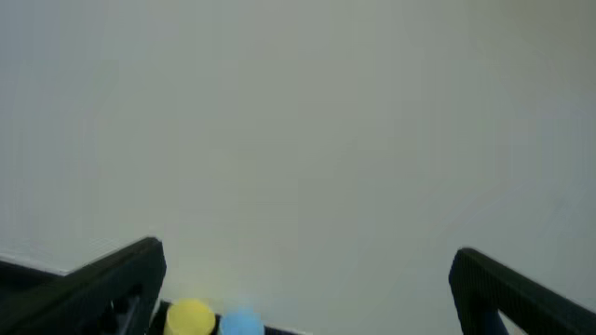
Q: Tell me how far into the scene the surface at (214, 62) sits, measured from the camera. Use cm.
A: 41.8
Q: How far from the camera would you say the surface at (542, 309) is (cm)?
A: 6.0
Q: Tell me whether the surface at (549, 302) is closer to the camera than the surface at (292, 151). Answer yes or no.
A: Yes.
Q: the surface at (516, 194) further than 40 centimetres from cam
Answer yes or no.
A: Yes.
